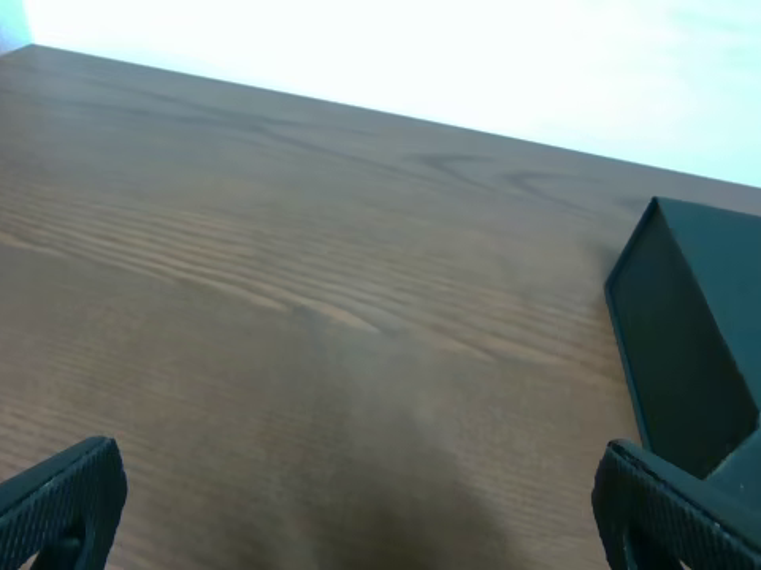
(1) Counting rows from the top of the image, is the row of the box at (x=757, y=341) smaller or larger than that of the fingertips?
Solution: Smaller.
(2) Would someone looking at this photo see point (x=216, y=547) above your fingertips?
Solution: No.
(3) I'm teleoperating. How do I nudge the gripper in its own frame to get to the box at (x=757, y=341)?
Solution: Right by 0.186 m, down by 0.055 m, forward by 0.130 m.
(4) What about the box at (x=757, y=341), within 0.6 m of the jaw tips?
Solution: Yes.
